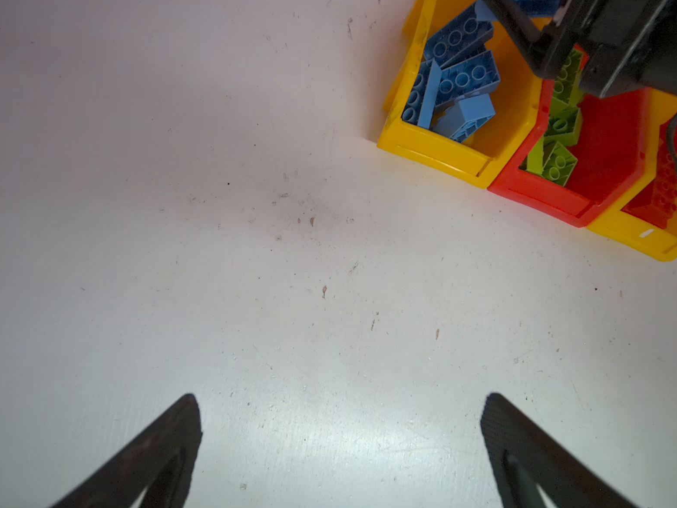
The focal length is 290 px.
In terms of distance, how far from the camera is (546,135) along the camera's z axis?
331mm

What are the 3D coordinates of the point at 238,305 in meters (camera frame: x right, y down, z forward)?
(-0.089, 0.043, 0.262)

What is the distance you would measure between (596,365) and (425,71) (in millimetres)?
356

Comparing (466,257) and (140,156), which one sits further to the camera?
(466,257)

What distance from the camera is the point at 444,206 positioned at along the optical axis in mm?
310

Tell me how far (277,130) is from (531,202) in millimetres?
261

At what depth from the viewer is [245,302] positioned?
10.38 inches

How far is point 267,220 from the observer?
27.4cm

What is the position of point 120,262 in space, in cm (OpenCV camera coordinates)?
(-18.3, 0.6, 24.7)

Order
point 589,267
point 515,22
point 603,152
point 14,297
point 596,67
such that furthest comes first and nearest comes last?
point 589,267, point 603,152, point 14,297, point 515,22, point 596,67

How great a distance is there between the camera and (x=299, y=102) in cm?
28.9

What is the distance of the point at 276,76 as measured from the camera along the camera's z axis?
0.29m

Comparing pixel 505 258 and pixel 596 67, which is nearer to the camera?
pixel 596 67

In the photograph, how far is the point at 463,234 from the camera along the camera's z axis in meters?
0.31

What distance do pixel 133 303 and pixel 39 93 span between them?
184 millimetres

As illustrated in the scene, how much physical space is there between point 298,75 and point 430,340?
283mm

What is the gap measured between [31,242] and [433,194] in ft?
1.18

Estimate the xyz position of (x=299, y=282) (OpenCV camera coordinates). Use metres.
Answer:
(-0.036, 0.024, 0.274)

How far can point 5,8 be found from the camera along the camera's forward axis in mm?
246

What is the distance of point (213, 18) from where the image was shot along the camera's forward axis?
0.918ft

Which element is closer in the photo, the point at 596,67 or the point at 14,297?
the point at 596,67

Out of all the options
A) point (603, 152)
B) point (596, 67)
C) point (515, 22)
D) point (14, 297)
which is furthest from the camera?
point (603, 152)

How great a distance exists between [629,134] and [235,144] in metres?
0.38
